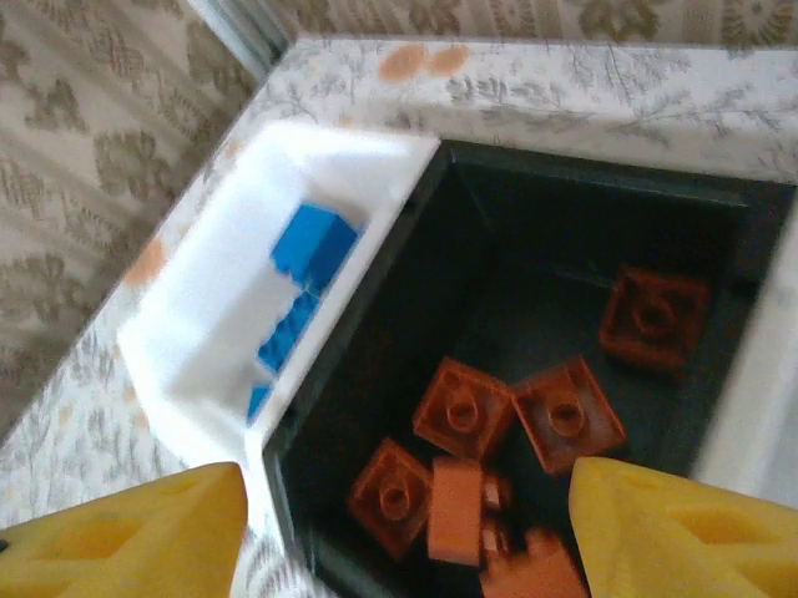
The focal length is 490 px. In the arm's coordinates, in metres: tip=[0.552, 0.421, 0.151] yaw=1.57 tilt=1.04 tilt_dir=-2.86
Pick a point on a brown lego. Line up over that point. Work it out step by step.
Brown lego: at (569, 420)
Where the gripper would land: (531, 529)
Offset right in the image ~ 0.021 m
Offset up in the image ~ 0.035 m
Image right, in the arm's axes = (cos(yaw), sin(yaw)) = (cos(1.57), sin(1.57)) = (0.001, 1.000)
Image up, in the arm's axes = (-sin(yaw), cos(yaw)) = (-1.000, 0.001)
Move = offset right * image right + offset up * image up = 0.021 * (0.001, 1.000) + 0.035 * (-1.000, 0.001) = (-0.035, 0.021) m
Goal = tip + move = (0.552, 0.421) + (-0.035, 0.021) = (0.517, 0.442) m
Length of the move = sqrt((-0.035)**2 + 0.021**2) = 0.041 m
Lined up to begin with (within 0.02 m)? 0.041 >= 0.02, so no
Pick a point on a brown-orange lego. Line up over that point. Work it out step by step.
Brown-orange lego: at (464, 416)
Where the gripper would land: (531, 529)
Offset right in the image ~ -0.020 m
Offset up in the image ~ 0.043 m
Image right, in the arm's axes = (cos(yaw), sin(yaw)) = (cos(1.57), sin(1.57)) = (0.001, 1.000)
Image up, in the arm's axes = (-sin(yaw), cos(yaw)) = (-1.000, 0.001)
Move = offset right * image right + offset up * image up = -0.020 * (0.001, 1.000) + 0.043 * (-1.000, 0.001) = (-0.043, -0.020) m
Goal = tip + move = (0.552, 0.421) + (-0.043, -0.020) = (0.509, 0.401) m
Length of the move = sqrt((-0.043)**2 + (-0.020)**2) = 0.047 m
Lined up to begin with (within 0.02 m)? 0.047 >= 0.02, so no
